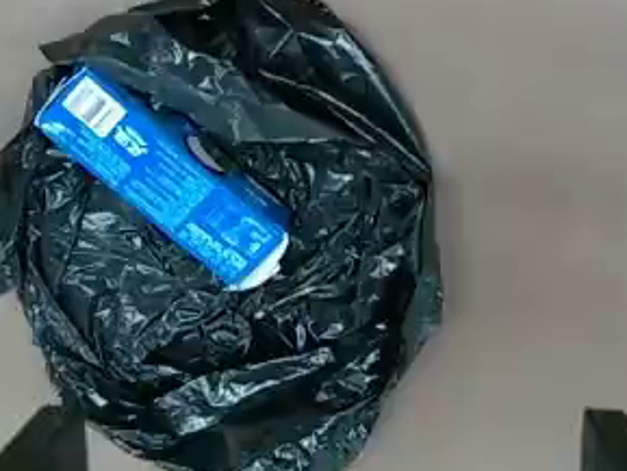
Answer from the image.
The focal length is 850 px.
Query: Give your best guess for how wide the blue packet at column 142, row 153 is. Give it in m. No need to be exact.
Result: 0.06
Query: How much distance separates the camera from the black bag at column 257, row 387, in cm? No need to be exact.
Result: 64
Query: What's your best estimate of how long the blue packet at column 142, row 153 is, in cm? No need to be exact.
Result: 19
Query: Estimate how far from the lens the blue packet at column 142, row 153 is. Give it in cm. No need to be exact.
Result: 55
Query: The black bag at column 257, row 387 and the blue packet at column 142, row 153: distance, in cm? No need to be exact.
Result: 21
